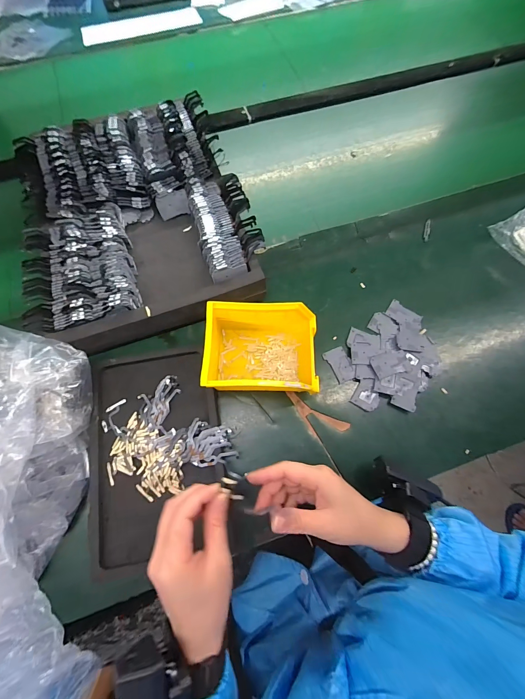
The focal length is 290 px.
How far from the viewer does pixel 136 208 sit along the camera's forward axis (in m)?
0.450

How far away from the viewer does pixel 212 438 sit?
1.142 feet

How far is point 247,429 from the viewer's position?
373 millimetres

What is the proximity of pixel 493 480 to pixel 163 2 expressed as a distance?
1.524 meters

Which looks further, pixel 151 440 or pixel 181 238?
pixel 181 238

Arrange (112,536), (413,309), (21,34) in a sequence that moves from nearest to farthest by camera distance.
1. (112,536)
2. (413,309)
3. (21,34)

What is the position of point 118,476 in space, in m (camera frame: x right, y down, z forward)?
(-0.170, 0.150, 0.341)

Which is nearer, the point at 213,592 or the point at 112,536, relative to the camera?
the point at 213,592

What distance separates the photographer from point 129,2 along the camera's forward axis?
2.231 feet

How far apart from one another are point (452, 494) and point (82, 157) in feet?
3.955

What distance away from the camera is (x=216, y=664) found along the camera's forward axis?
228 mm

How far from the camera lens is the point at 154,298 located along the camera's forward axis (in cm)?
40.2

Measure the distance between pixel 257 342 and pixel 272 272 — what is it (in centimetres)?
11.4

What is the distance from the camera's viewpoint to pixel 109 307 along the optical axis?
354 millimetres

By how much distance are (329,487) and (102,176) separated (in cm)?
53.5

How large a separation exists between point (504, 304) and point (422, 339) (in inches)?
5.47

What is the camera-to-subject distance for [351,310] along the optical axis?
42.8cm

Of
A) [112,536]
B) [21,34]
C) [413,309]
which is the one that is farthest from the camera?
[21,34]

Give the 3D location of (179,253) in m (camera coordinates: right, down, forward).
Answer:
(-0.125, -0.144, 0.434)

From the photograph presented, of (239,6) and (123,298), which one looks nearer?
(123,298)

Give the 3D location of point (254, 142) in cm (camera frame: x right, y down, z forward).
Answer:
(-1.6, -39.2, 54.4)

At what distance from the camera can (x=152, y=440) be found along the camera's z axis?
35.1cm

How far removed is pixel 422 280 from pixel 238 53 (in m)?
0.642
